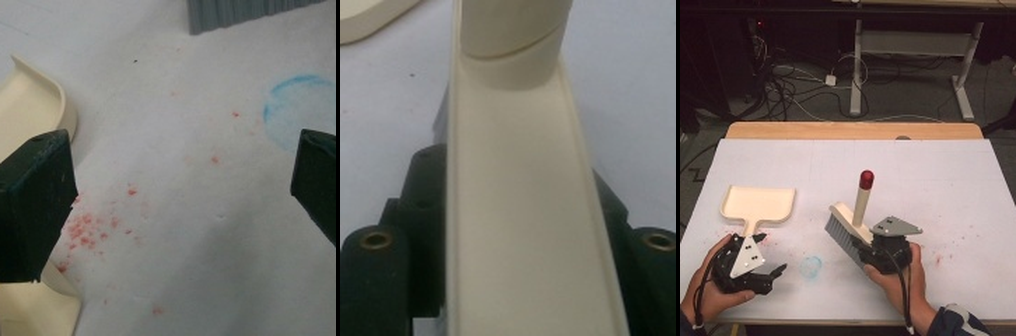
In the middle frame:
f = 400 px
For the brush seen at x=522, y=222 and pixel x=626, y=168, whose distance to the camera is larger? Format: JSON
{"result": "pixel x=626, y=168"}

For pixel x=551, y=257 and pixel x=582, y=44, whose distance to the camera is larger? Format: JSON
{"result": "pixel x=582, y=44"}

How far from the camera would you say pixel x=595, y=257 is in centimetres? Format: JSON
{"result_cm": 7.3}

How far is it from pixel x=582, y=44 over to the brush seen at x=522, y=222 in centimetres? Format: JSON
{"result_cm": 18.8}

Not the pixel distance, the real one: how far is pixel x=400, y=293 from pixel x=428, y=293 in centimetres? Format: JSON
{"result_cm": 1.7}

